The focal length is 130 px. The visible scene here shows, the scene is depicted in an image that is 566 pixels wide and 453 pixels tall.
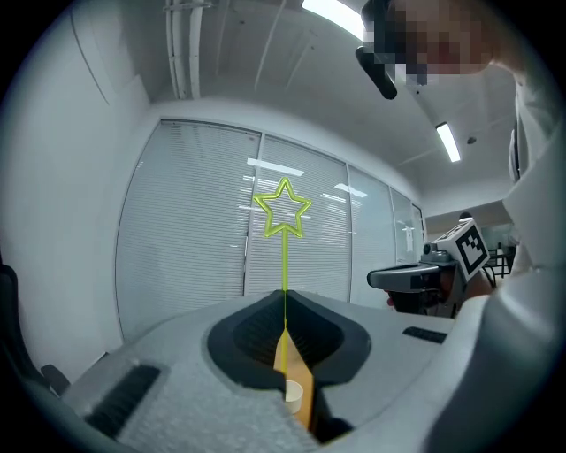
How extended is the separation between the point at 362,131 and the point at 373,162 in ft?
1.94

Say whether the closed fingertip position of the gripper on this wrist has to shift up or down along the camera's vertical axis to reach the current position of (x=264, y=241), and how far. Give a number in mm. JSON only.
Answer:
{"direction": "down", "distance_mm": 72}

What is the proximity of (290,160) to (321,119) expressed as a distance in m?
0.96

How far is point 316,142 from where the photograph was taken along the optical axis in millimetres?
1401

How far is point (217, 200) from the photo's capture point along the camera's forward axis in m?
0.95

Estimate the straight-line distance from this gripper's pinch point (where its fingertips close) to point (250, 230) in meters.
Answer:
0.93

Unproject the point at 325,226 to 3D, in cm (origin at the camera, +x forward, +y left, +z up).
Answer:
(126.0, -41.4, -0.8)

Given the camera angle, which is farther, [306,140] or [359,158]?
[359,158]

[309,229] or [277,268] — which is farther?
[309,229]

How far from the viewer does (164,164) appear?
32.21 inches

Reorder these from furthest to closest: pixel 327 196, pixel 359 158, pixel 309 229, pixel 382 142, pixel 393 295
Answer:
pixel 382 142 → pixel 359 158 → pixel 327 196 → pixel 309 229 → pixel 393 295

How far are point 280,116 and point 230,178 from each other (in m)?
0.99

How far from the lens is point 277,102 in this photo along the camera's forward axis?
4.218 feet

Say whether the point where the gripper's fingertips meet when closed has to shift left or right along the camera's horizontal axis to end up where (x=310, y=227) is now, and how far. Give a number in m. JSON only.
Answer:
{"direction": "right", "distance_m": 0.244}

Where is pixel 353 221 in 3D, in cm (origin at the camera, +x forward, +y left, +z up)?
(140.8, -79.3, 5.1)

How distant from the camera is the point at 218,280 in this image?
87.7cm

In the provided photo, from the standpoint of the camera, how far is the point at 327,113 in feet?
5.08

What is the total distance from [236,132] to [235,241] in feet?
3.35

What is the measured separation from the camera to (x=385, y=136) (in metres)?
1.91

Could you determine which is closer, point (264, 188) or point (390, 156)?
point (264, 188)

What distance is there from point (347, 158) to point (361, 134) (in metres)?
0.82

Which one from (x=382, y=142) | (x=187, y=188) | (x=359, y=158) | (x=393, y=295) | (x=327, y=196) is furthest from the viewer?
(x=382, y=142)

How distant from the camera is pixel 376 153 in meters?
1.88

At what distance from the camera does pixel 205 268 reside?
85.6 cm

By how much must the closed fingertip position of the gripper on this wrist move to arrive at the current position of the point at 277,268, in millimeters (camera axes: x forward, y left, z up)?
(930, 56, -287)

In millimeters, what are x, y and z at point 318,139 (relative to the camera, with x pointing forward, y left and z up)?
(1426, -432, 1055)

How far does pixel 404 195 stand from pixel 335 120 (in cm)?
195.0
